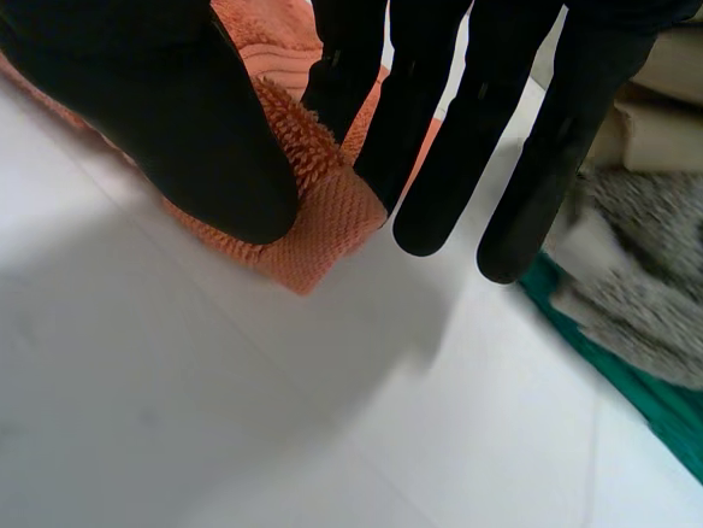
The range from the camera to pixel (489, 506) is 13 cm.
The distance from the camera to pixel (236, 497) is 10 cm.
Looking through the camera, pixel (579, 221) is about 18 cm away.
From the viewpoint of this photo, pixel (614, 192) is 17 cm away.
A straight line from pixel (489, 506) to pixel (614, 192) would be 12 cm long.
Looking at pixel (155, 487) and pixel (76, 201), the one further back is pixel (76, 201).
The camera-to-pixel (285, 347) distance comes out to 13 cm.
